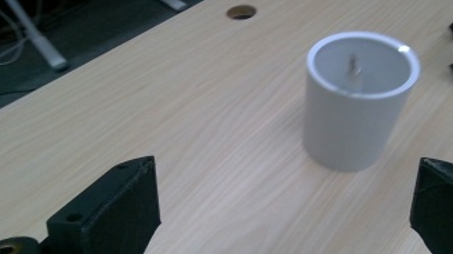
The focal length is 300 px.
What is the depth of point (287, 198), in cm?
27.6
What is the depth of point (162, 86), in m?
0.385
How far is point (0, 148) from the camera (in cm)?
33.8
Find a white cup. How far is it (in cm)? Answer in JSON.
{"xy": [358, 100], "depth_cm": 21.6}
